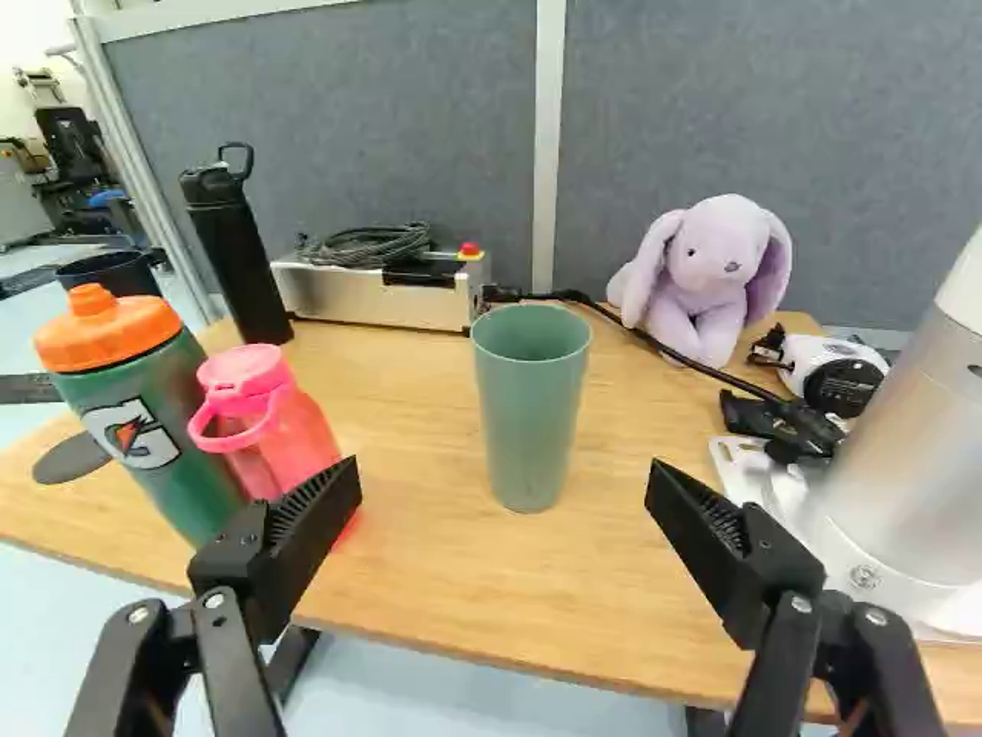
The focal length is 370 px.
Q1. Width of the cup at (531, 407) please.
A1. 68 millimetres

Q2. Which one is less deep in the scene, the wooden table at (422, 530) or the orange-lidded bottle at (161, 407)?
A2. The orange-lidded bottle

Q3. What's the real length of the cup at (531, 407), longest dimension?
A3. 173 millimetres

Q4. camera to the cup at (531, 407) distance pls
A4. 244 millimetres

